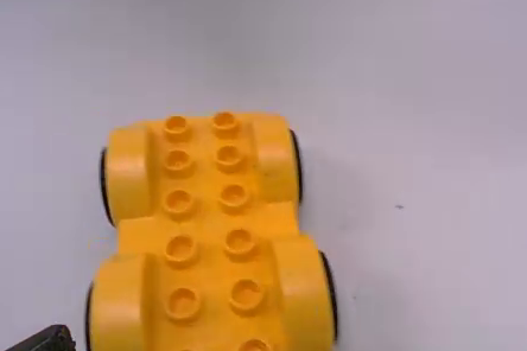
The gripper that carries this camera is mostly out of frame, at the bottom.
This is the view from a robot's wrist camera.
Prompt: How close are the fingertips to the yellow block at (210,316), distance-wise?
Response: Around 3.2 cm to the yellow block at (210,316).

